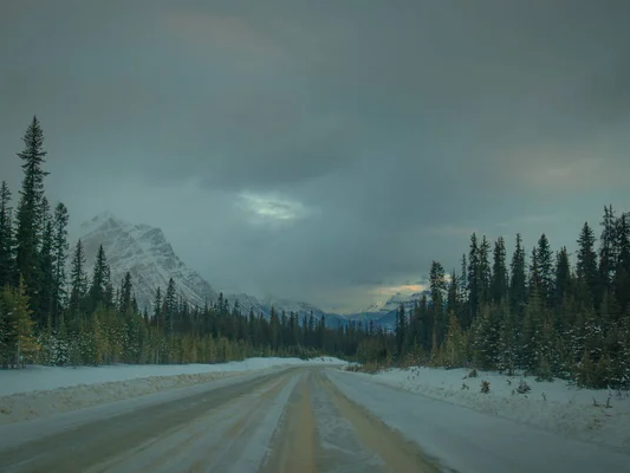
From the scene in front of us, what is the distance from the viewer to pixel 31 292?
157 ft

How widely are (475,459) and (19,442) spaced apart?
28.2ft

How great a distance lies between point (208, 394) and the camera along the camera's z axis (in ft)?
77.8

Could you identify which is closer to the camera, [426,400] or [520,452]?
[520,452]

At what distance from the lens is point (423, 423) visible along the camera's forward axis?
1365 cm

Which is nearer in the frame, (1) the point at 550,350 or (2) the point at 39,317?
(1) the point at 550,350

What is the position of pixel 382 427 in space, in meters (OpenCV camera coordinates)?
(1.73, 4.92, 12.71)

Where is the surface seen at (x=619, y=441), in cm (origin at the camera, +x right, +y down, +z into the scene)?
(620, 417, 1012)

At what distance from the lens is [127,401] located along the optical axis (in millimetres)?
19056

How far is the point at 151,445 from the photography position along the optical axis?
940cm

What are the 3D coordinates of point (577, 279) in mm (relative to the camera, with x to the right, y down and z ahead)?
(33138, 5451, 62715)

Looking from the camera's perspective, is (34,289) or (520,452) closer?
(520,452)

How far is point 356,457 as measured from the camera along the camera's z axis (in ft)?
29.0

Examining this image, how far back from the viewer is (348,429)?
12252 millimetres

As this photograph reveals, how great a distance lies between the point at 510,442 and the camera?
10.5 m

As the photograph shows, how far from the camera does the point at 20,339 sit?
34.7 metres

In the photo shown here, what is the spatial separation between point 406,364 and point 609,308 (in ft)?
89.6

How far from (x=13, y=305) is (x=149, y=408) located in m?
24.3

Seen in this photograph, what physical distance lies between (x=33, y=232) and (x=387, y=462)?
4748 cm

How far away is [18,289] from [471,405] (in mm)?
37277

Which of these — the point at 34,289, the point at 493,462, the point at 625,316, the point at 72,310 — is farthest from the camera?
the point at 72,310

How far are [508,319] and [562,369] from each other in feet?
29.5

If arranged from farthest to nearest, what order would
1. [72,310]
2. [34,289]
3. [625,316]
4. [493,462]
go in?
[72,310] → [34,289] → [625,316] → [493,462]
